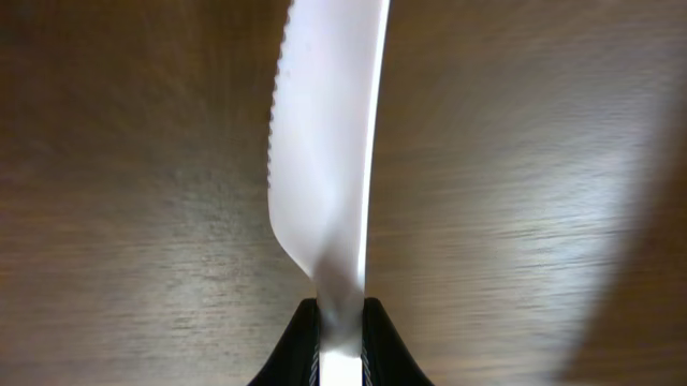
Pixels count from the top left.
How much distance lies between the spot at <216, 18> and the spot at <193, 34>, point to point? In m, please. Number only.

0.007

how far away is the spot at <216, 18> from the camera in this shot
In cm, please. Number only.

7.9

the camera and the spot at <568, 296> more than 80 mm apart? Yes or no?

yes

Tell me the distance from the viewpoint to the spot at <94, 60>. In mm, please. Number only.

84

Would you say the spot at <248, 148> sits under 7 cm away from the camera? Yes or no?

no

